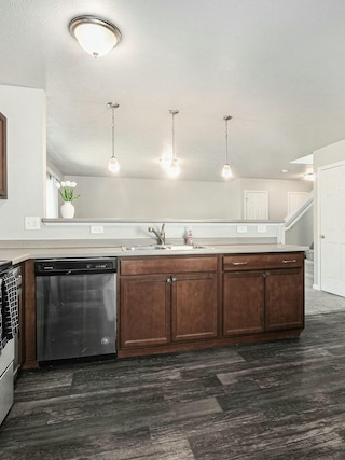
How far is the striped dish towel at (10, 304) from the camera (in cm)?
177.7
